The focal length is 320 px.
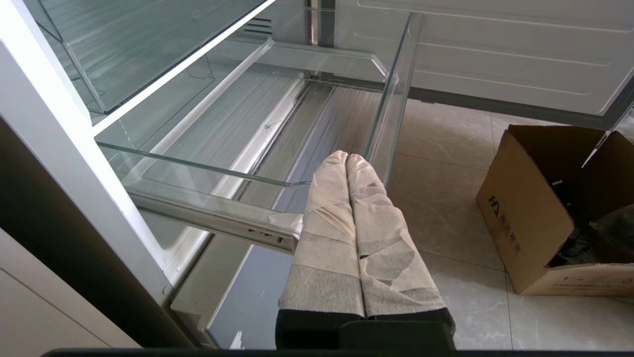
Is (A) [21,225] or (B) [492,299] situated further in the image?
(B) [492,299]

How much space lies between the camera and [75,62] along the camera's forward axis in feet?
0.786

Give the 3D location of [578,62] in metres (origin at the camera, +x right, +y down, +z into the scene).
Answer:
(0.419, -0.191, 0.517)

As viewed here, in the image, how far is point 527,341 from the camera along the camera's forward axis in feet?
3.478

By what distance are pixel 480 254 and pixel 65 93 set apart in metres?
1.388

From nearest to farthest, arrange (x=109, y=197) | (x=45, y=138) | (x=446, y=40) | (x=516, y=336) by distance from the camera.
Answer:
1. (x=45, y=138)
2. (x=109, y=197)
3. (x=446, y=40)
4. (x=516, y=336)

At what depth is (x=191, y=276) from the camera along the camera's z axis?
386 millimetres

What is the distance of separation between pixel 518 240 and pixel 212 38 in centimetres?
119.8

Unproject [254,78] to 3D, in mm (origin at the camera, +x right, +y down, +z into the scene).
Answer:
(-122, -200, 622)

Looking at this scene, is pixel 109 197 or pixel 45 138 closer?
pixel 45 138

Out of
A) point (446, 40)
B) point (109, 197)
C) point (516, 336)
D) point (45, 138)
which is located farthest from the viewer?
point (516, 336)

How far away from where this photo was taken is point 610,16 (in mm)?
467

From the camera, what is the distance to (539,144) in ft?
4.102

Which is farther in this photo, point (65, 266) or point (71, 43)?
point (65, 266)

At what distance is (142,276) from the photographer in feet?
1.038

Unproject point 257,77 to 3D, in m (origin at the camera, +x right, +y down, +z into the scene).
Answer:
(-0.118, -0.201, 0.624)

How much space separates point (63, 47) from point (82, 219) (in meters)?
0.126

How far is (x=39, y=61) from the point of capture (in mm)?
200

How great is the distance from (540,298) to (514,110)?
905 mm

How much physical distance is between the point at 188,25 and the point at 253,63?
0.233 m

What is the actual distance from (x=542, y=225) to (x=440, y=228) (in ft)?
1.302

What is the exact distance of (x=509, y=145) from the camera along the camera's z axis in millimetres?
1199

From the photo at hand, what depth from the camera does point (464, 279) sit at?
1.206 meters
